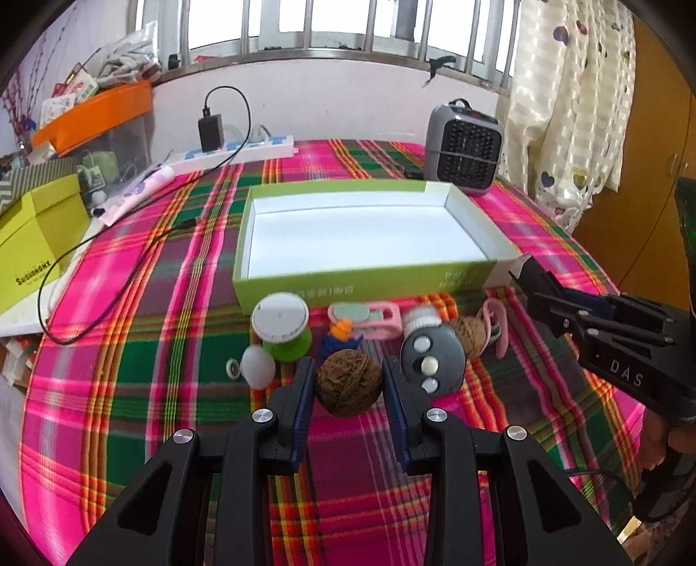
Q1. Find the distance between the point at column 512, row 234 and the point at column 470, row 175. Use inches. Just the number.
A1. 4.0

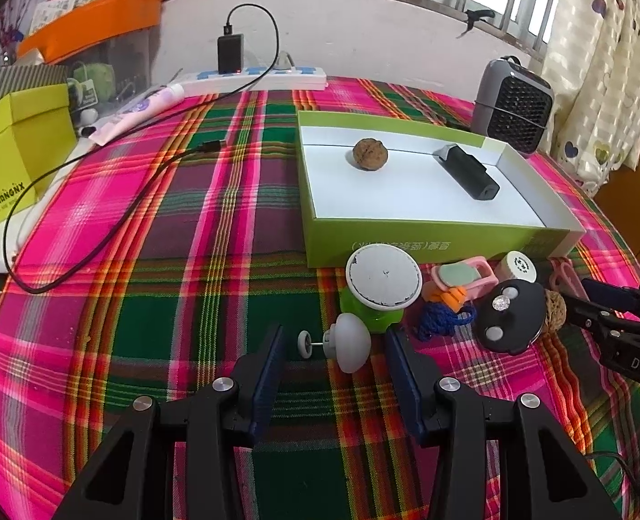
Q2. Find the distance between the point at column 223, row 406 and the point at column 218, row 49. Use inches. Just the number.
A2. 17.6

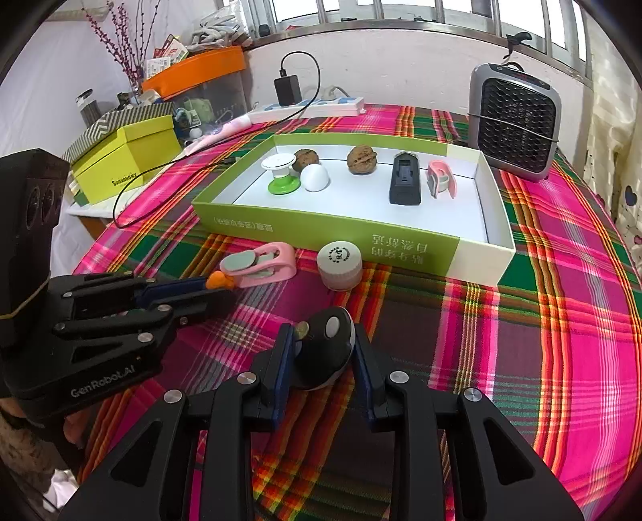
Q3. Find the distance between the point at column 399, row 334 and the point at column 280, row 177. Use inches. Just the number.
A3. 6.8

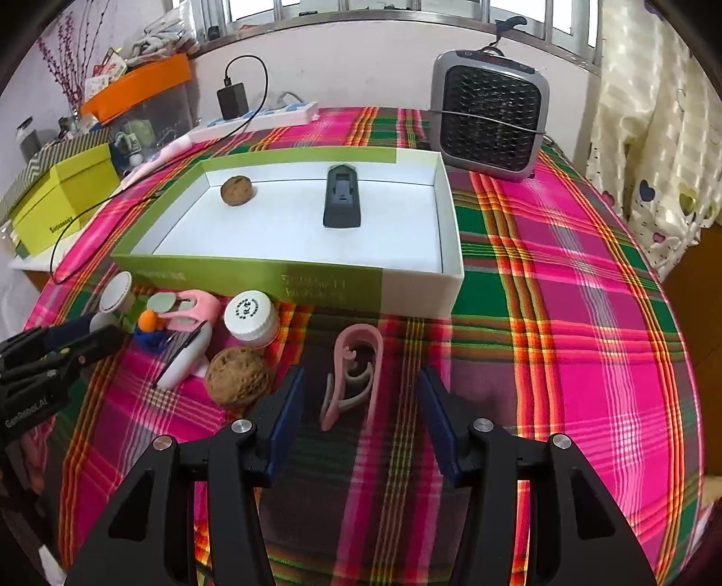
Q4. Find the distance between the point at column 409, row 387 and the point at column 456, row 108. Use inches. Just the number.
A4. 9.5

